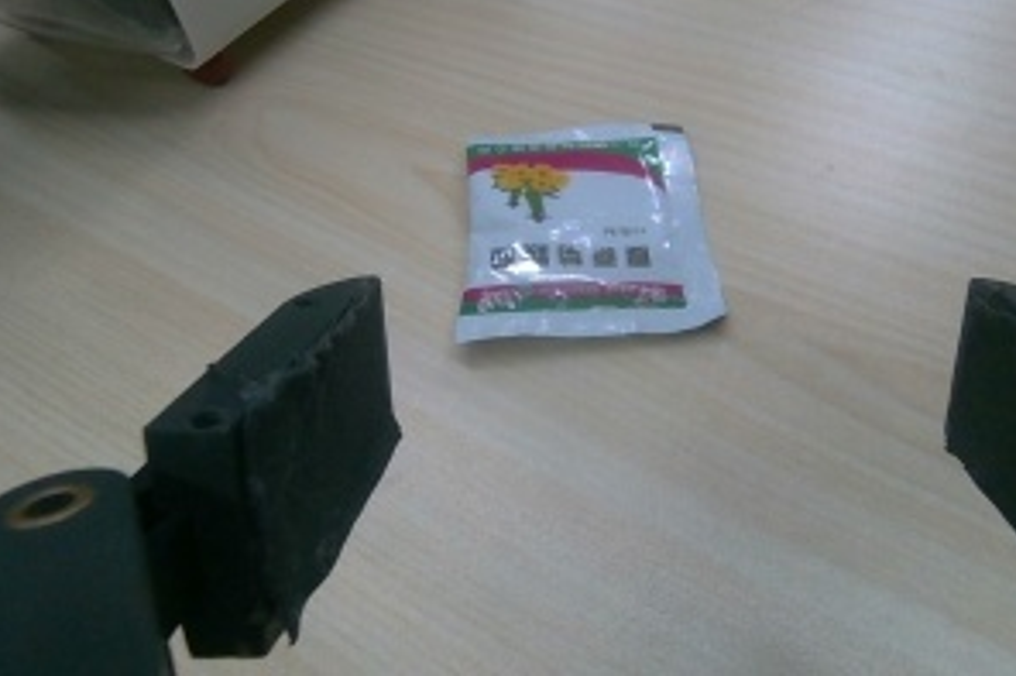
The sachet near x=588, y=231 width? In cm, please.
6.6 centimeters.
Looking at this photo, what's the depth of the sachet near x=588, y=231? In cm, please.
20.5 centimeters.
